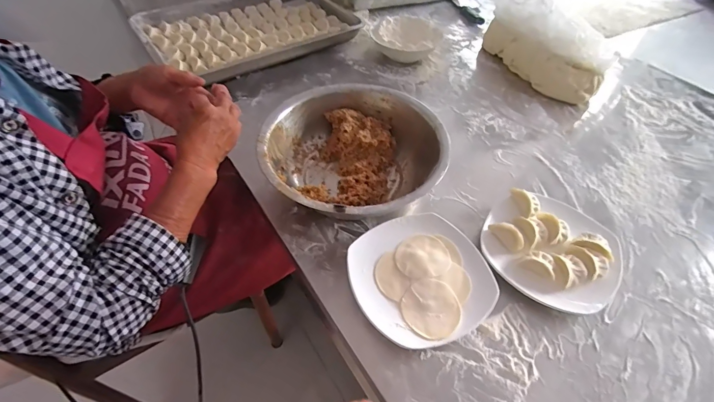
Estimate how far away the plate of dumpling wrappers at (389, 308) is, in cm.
47.2
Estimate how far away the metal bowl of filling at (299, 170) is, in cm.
56.6
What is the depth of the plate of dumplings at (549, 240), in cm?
50.4
